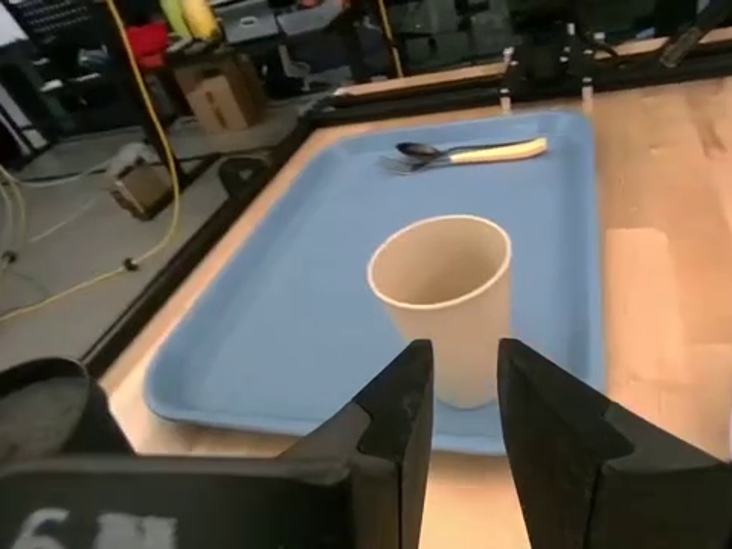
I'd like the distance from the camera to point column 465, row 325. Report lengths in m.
0.264 metres
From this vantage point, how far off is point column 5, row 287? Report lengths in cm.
320.0 centimetres
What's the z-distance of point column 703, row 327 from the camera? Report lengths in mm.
318 millimetres
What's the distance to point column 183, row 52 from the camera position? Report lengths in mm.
2707 millimetres
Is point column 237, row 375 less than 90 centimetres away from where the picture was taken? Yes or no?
yes
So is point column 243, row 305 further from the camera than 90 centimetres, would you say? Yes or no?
no
